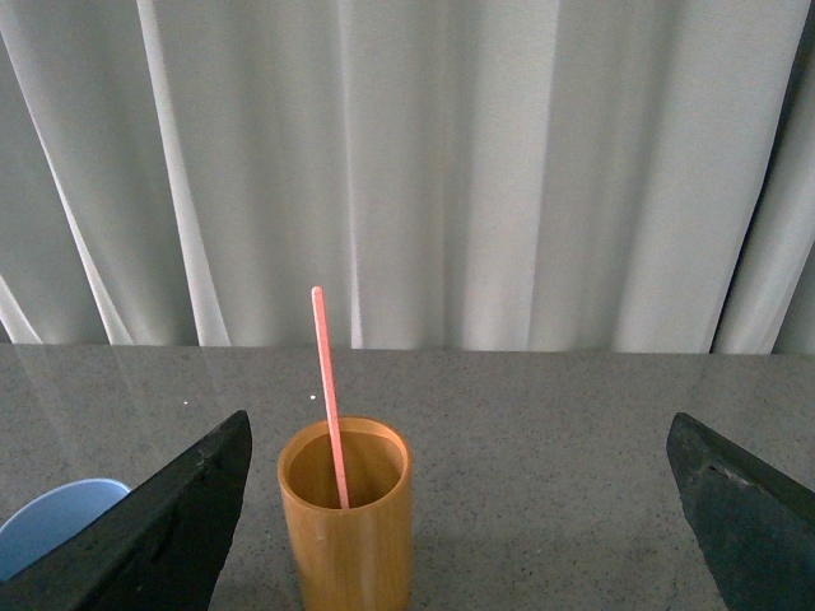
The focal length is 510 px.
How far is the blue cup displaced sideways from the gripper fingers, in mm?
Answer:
left by 234
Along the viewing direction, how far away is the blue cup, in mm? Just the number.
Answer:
323
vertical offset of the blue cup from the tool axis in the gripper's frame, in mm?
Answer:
down by 205
